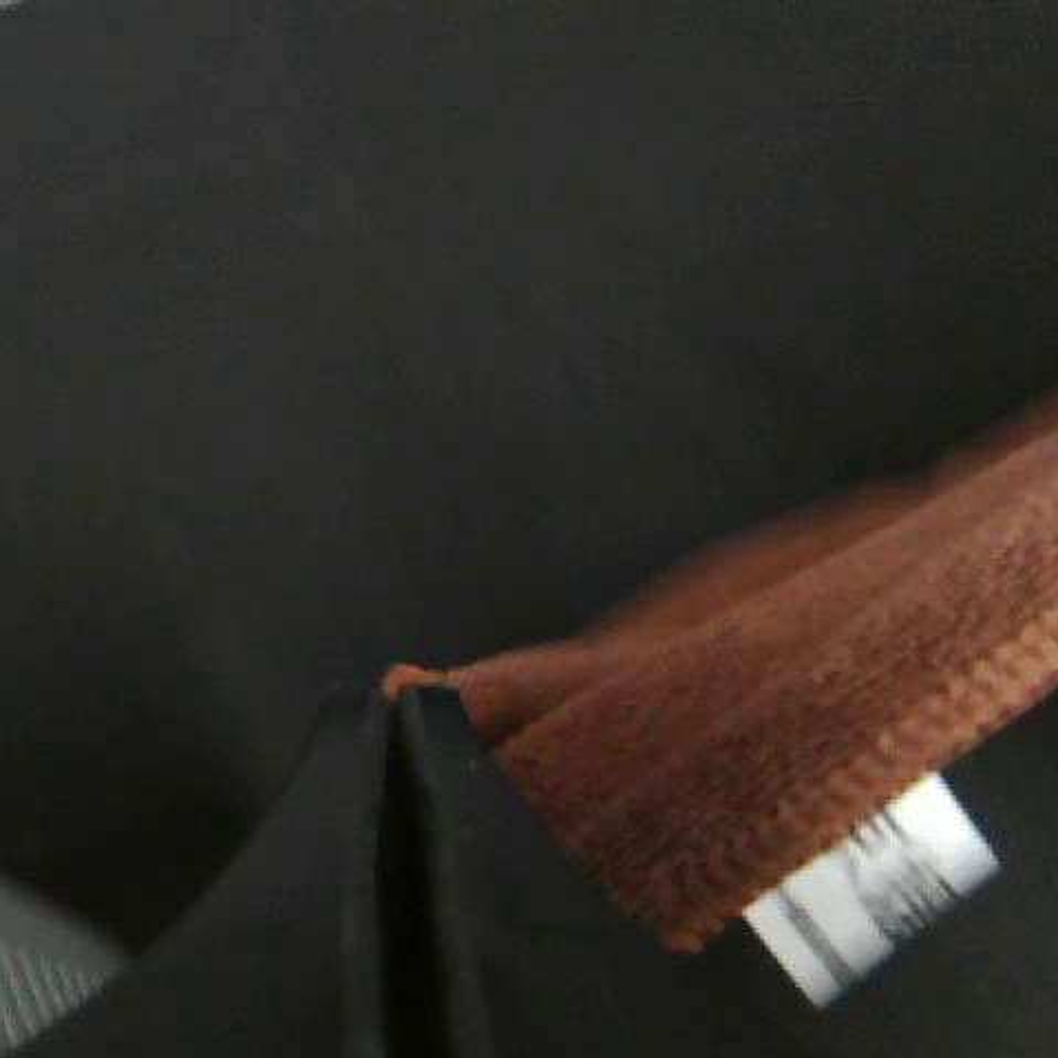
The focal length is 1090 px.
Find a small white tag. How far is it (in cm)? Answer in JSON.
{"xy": [866, 889], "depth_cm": 30.6}
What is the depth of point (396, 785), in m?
0.10
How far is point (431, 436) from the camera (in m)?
0.43
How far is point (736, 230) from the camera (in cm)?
45.9
